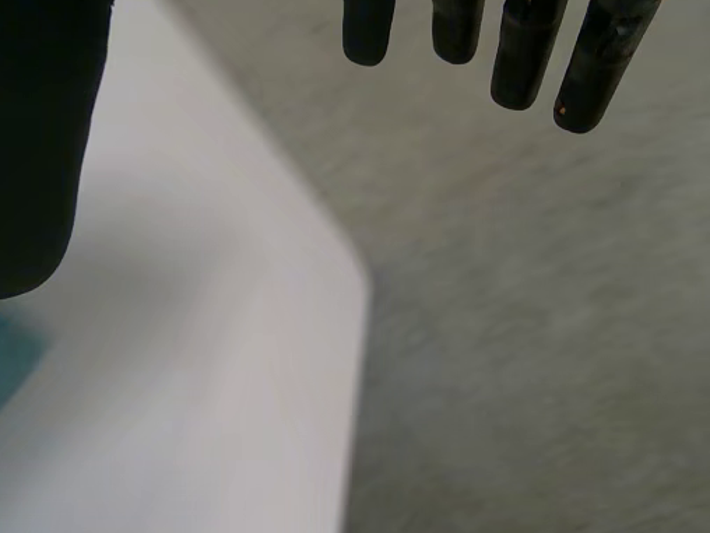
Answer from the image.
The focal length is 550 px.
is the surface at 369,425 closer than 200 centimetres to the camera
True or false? True.
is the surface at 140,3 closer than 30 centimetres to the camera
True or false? False.
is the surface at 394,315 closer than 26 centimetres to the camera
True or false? False.
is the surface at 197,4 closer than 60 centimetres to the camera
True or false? True.
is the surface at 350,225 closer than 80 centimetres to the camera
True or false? True.
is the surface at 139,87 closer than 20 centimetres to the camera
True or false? False.
